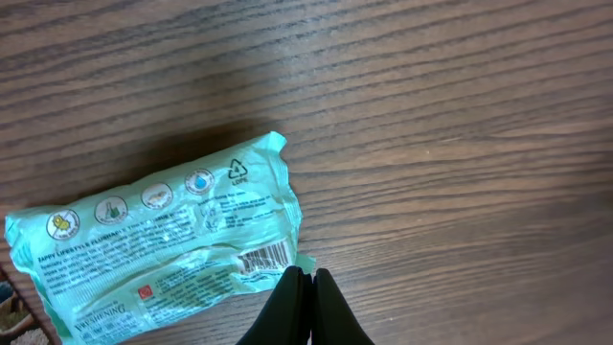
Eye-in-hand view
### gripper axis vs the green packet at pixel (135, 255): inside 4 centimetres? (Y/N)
N

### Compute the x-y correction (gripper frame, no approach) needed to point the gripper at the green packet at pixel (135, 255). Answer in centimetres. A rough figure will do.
8 centimetres to the left and 2 centimetres down

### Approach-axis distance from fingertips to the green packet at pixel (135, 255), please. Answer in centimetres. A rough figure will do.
4 centimetres

